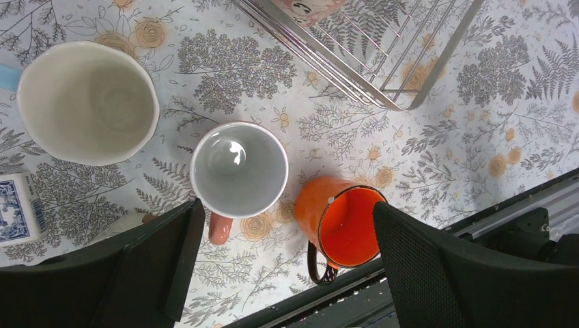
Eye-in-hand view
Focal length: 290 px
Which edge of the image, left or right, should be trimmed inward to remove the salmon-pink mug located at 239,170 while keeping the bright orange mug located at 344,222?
Left.
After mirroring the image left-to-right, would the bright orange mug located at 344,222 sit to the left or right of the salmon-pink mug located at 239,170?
Left.
